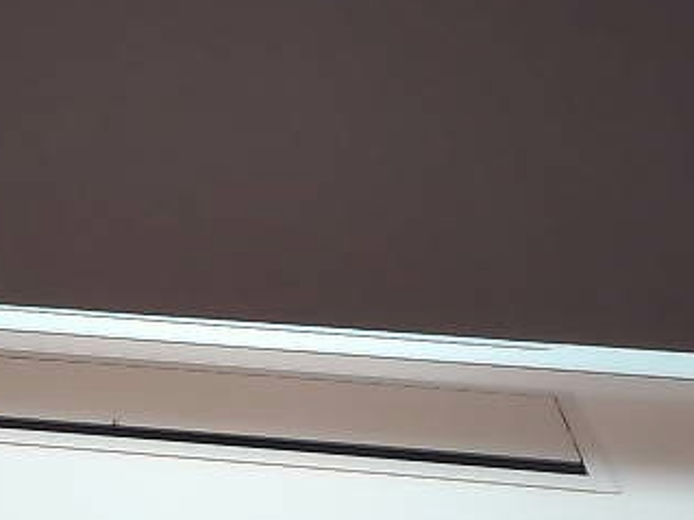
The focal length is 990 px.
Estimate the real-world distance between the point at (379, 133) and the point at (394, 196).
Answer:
0.039 metres
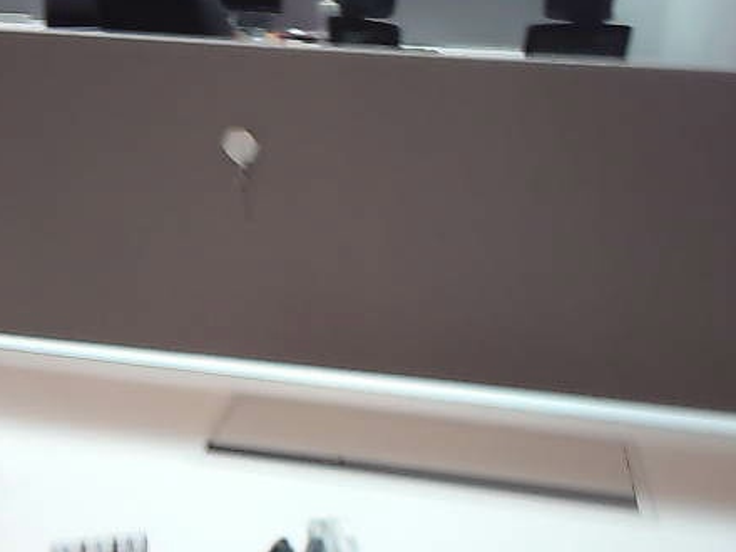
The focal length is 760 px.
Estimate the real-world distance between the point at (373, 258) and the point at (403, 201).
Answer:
0.064 metres
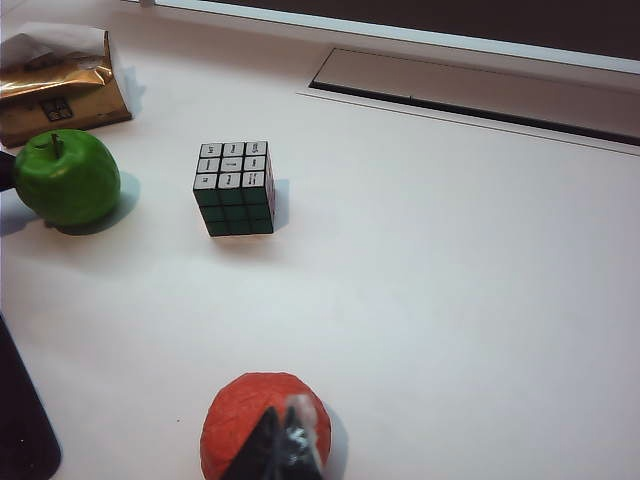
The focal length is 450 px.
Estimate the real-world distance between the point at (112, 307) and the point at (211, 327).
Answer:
0.083 metres
